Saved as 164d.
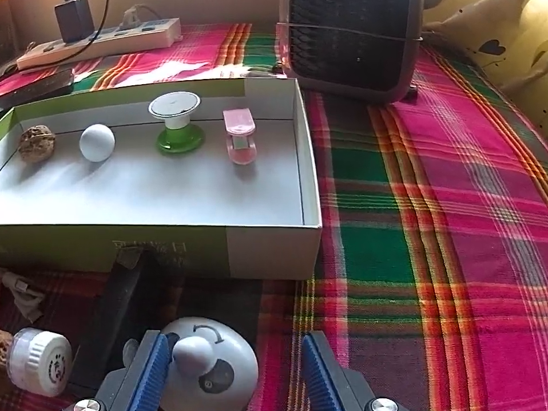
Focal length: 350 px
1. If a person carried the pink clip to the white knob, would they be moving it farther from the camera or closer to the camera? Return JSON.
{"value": "closer"}
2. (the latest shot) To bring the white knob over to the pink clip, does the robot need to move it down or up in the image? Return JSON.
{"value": "up"}
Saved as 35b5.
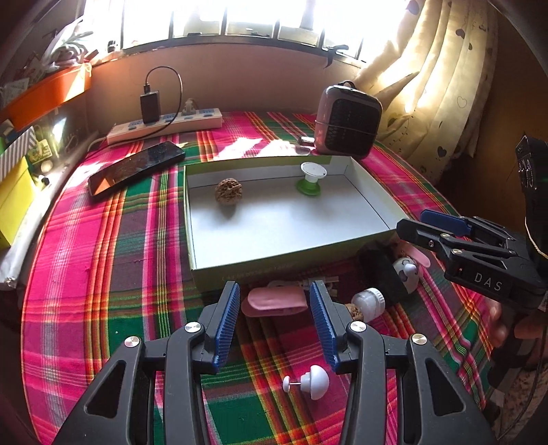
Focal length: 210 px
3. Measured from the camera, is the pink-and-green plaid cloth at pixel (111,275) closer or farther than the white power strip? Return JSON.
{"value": "closer"}
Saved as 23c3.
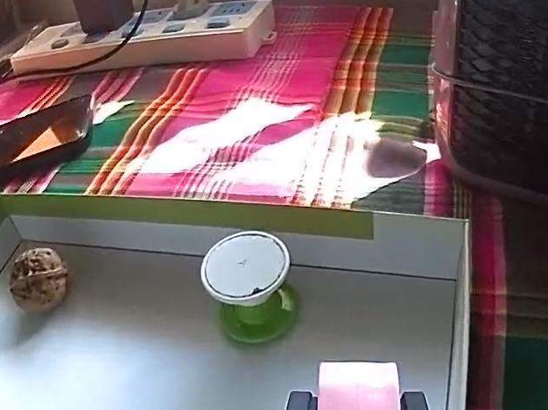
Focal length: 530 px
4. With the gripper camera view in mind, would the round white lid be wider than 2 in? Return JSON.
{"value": false}
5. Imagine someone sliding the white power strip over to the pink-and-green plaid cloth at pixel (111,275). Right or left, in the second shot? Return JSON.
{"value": "left"}
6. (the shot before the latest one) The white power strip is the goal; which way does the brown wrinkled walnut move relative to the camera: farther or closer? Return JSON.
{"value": "farther"}
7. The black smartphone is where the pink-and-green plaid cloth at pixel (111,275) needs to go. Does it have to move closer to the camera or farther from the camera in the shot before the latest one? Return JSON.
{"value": "farther"}
